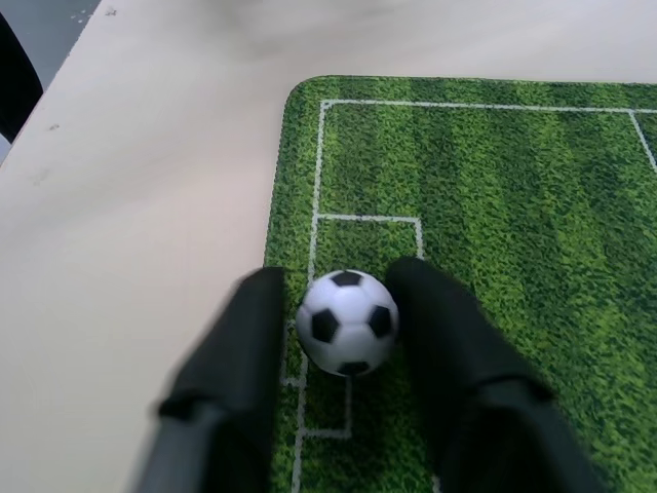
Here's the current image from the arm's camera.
Camera-to-tiny black-and-white soccer ball range? Answer in a sentence.
I'd say 7.9 centimetres.
Report the depth value at the point at <222, 209>. Answer in a sentence.
The camera is 12.2 centimetres from the point at <222, 209>.
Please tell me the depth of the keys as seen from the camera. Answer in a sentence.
I can't see the keys here.
